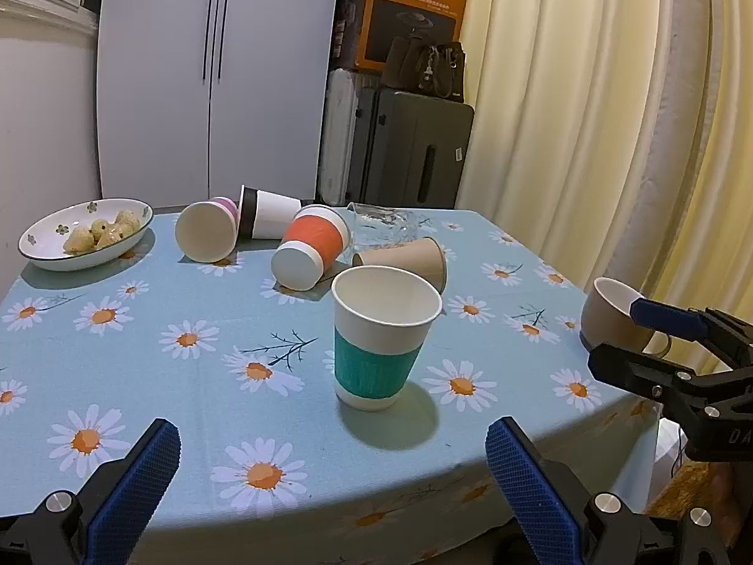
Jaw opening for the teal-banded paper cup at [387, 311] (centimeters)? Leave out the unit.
6.0

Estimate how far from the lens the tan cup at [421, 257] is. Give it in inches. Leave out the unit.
15.3

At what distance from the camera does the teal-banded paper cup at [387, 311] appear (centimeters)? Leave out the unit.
29.1

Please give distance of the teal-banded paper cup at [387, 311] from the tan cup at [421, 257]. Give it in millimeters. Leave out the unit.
124

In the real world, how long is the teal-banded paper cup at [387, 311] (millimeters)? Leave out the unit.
104

